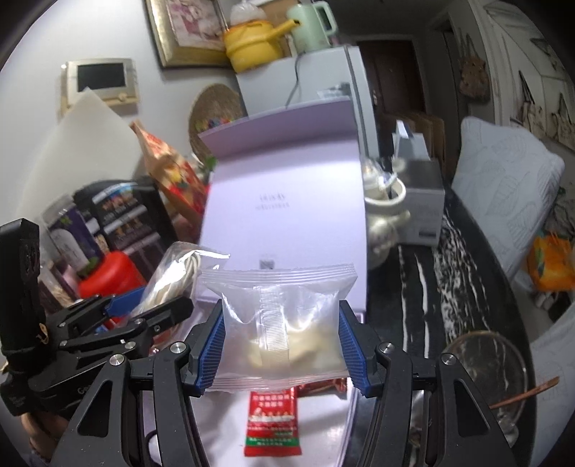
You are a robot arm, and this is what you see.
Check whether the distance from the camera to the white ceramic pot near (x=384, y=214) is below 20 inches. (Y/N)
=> Y
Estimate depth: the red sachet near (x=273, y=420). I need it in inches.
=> 6.8 inches
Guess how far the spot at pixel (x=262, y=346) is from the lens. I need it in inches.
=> 4.1 inches
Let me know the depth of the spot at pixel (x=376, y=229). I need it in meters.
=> 0.259 meters
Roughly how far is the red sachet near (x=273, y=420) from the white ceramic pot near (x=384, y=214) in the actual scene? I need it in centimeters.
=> 26.4 centimeters
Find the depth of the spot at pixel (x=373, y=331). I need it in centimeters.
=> 8.6 centimeters
